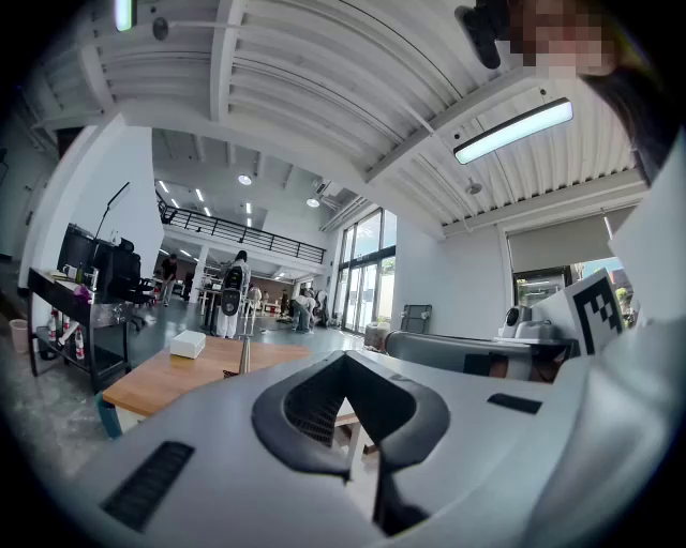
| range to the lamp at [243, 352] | 55cm |
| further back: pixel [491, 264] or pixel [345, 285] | pixel [345, 285] |
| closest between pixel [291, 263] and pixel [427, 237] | pixel [427, 237] |
